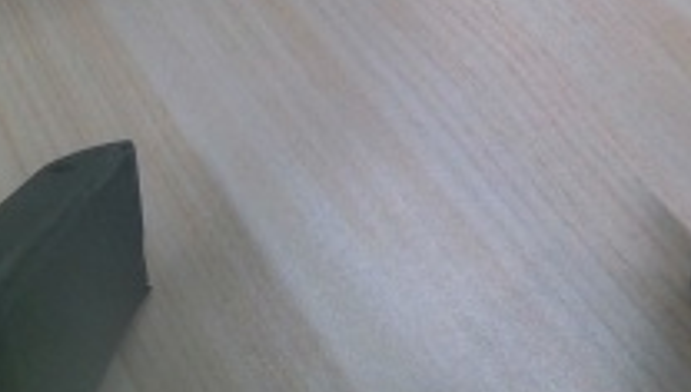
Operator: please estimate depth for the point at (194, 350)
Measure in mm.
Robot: Close to 102 mm.
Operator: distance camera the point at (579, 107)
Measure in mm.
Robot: Roughly 116 mm.
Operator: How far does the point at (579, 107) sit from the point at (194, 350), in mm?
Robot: roughly 70 mm
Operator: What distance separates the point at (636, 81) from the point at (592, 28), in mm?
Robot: Close to 12 mm.
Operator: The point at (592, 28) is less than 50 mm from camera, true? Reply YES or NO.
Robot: NO
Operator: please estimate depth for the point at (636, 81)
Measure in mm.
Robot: Its depth is about 118 mm.
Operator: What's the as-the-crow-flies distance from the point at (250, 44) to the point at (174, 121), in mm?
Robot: approx 19 mm
